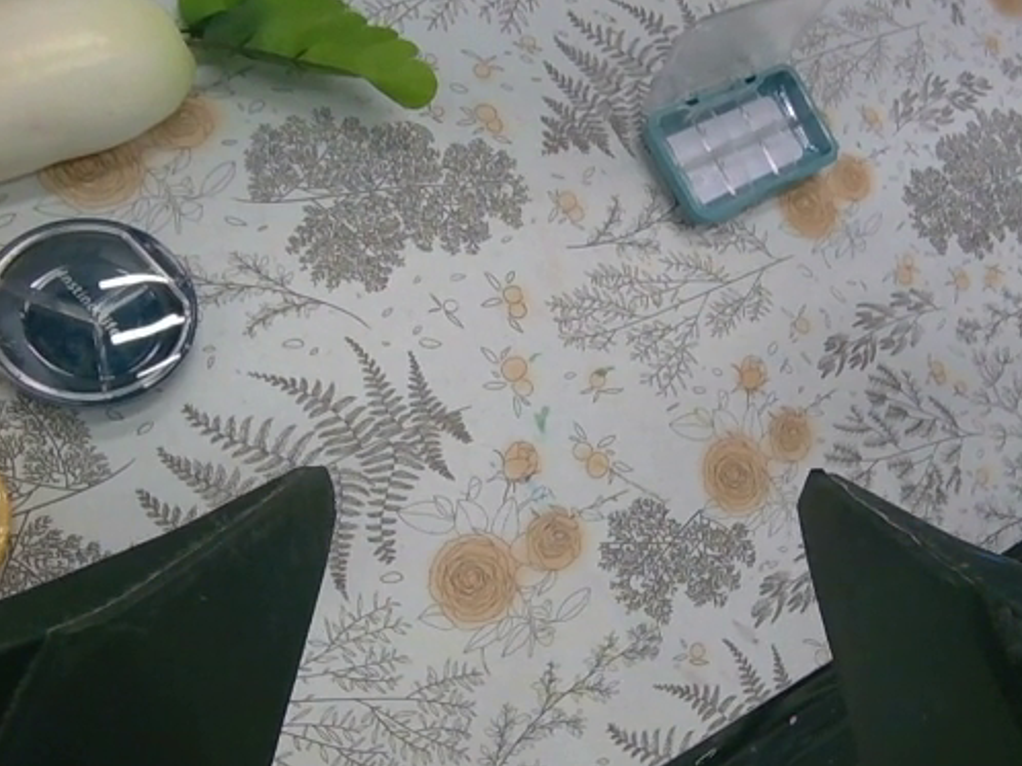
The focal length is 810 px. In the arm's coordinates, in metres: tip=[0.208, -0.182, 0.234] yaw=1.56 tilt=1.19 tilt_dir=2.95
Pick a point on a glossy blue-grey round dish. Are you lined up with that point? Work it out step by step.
Glossy blue-grey round dish: at (85, 309)
Spot straight below the gripper: (368, 560)
Gap right in the image ~ -0.117 m
Gap up in the image ~ 0.089 m
Image right, in the arm's axes = (cos(yaw), sin(yaw)) = (cos(1.56), sin(1.56)) = (0.011, 1.000)
Image up, in the arm's axes = (-sin(yaw), cos(yaw)) = (-1.000, 0.011)
Move = gap right * image right + gap up * image up = -0.117 * (0.011, 1.000) + 0.089 * (-1.000, 0.011) = (-0.090, -0.116) m
Target = tip + move = (0.208, -0.182) + (-0.090, -0.116) = (0.118, -0.298) m
Distance to move = sqrt((-0.090)**2 + (-0.116)**2) = 0.147 m
Lined up (within 0.02 m)? 0.147 >= 0.02, so no
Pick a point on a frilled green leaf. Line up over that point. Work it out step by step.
Frilled green leaf: at (304, 7)
Spot straight below the gripper: (368, 560)
Gap right in the image ~ -0.052 m
Gap up in the image ~ 0.231 m
Image right, in the arm's axes = (cos(yaw), sin(yaw)) = (cos(1.56), sin(1.56)) = (0.011, 1.000)
Image up, in the arm's axes = (-sin(yaw), cos(yaw)) = (-1.000, 0.011)
Move = gap right * image right + gap up * image up = -0.052 * (0.011, 1.000) + 0.231 * (-1.000, 0.011) = (-0.232, -0.049) m
Target = tip + move = (0.208, -0.182) + (-0.232, -0.049) = (-0.024, -0.231) m
Distance to move = sqrt((-0.232)**2 + (-0.049)**2) = 0.237 m
Lined up to begin with (within 0.02 m)? 0.237 >= 0.02, so no
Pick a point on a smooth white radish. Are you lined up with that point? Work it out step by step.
Smooth white radish: at (37, 79)
Spot straight below the gripper: (368, 560)
Gap right in the image ~ -0.139 m
Gap up in the image ~ 0.162 m
Image right, in the arm's axes = (cos(yaw), sin(yaw)) = (cos(1.56), sin(1.56)) = (0.011, 1.000)
Image up, in the arm's axes = (-sin(yaw), cos(yaw)) = (-1.000, 0.011)
Move = gap right * image right + gap up * image up = -0.139 * (0.011, 1.000) + 0.162 * (-1.000, 0.011) = (-0.164, -0.137) m
Target = tip + move = (0.208, -0.182) + (-0.164, -0.137) = (0.044, -0.319) m
Distance to move = sqrt((-0.164)**2 + (-0.137)**2) = 0.214 m
Lined up (within 0.02 m)? 0.214 >= 0.02, so no
